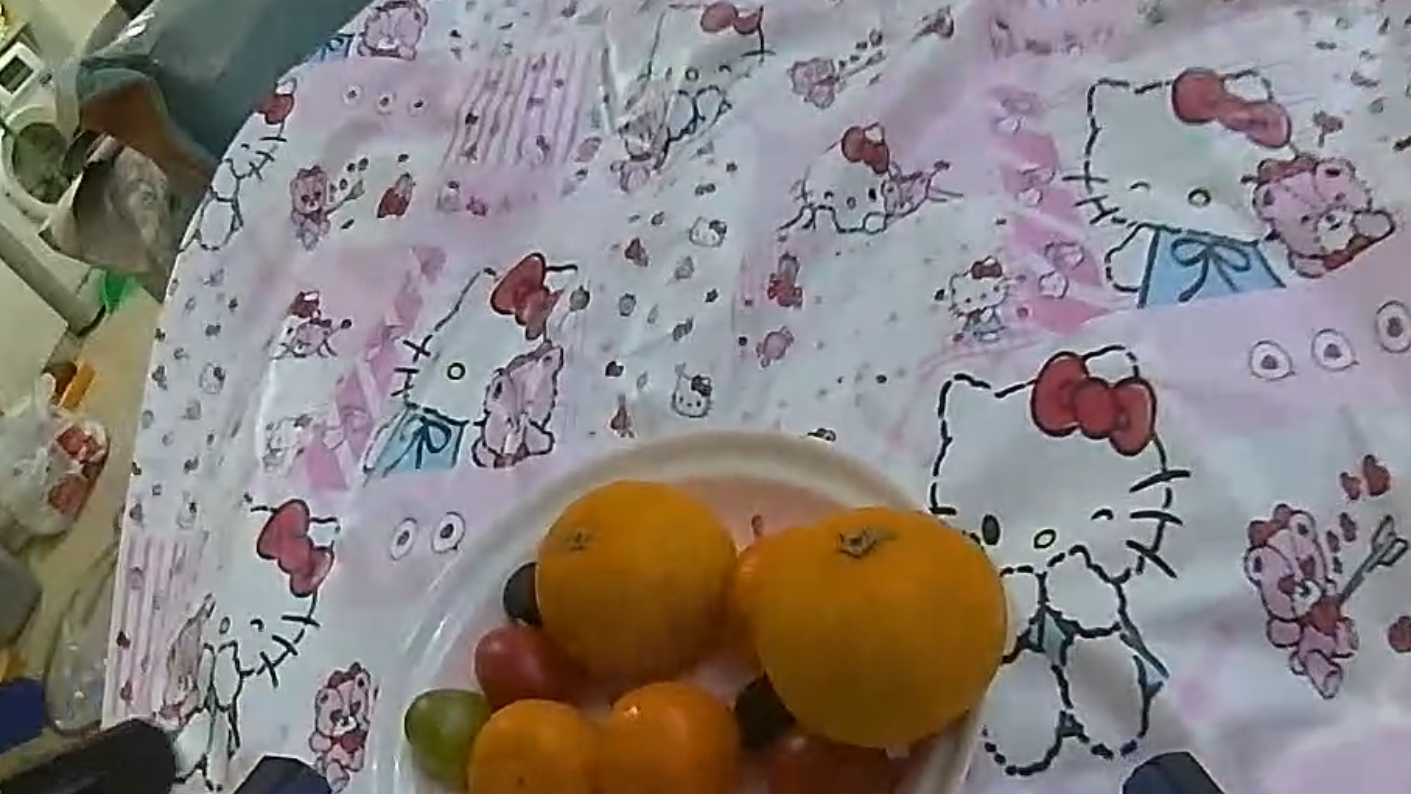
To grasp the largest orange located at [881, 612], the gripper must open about 2.4 in.
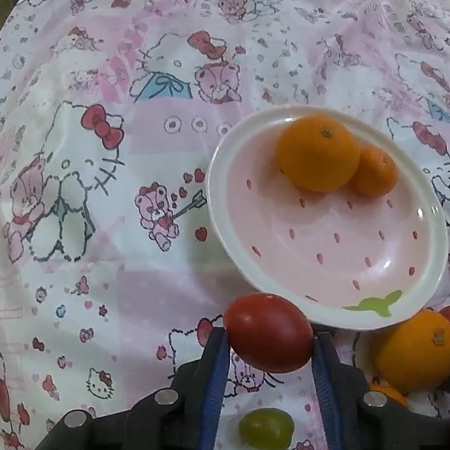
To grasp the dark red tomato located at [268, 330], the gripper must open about 1.4 in.
